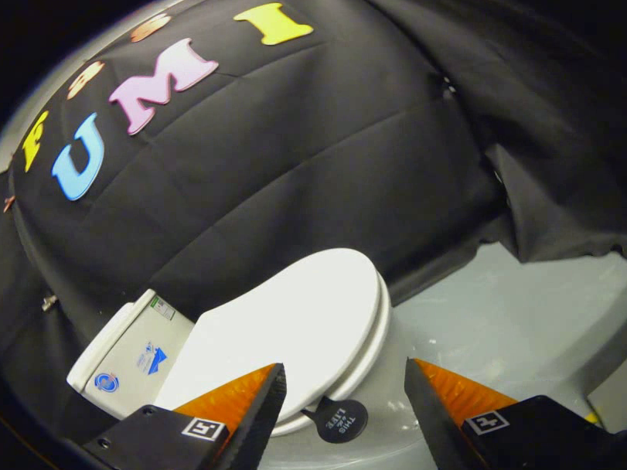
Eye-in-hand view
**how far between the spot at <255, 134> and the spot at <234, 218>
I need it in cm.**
27.7 cm

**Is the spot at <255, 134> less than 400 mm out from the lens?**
no

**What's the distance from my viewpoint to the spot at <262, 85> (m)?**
0.590 m

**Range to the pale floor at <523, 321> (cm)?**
44.3 cm

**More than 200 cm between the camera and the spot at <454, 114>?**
no

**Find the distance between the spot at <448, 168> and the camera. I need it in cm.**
70.0 cm

